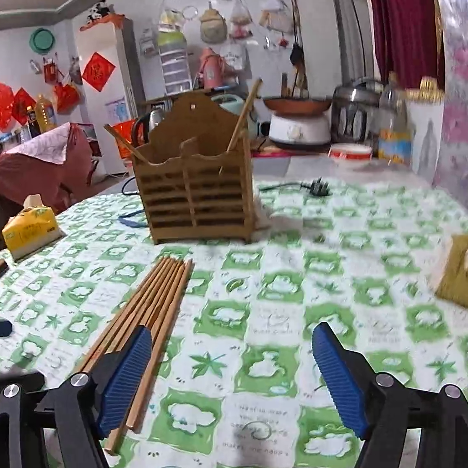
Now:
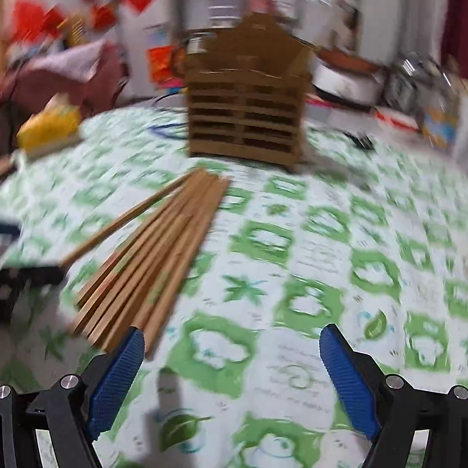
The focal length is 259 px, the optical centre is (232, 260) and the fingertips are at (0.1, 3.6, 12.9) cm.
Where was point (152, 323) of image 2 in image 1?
[136, 403]
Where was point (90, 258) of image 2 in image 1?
[80, 353]
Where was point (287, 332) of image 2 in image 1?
[247, 395]
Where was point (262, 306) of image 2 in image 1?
[224, 377]
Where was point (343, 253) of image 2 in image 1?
[296, 313]
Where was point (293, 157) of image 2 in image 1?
[247, 228]
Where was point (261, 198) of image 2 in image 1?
[220, 275]
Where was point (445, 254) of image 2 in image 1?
[406, 280]
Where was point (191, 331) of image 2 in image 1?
[167, 405]
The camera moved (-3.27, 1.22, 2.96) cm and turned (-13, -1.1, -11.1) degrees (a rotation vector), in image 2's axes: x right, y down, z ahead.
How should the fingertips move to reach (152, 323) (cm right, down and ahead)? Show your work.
Match in image 1: (136, 403)
Lens distortion: too large to triangulate
Depth by eye ≈ 14.2 cm
Right of the camera ≈ -4.6 cm
Down from the camera ≈ 3.7 cm
From the fingertips = (right, down, depth) − fingertips = (-4.6, 3.7, 14.2) − (0.1, 3.6, 12.9) = (-4.7, 0.1, 1.3) cm
Between the fingers? maybe
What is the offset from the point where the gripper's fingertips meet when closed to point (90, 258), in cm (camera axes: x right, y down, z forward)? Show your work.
Match in image 1: (80, 353)
Lens distortion: too large to triangulate
Depth by eye ≈ 17.9 cm
Right of the camera ≈ -11.0 cm
Down from the camera ≈ -0.1 cm
From the fingertips = (right, down, depth) − fingertips = (-11.0, -0.1, 17.9) − (0.1, 3.6, 12.9) = (-11.1, -3.7, 5.0) cm
Between the fingers? no
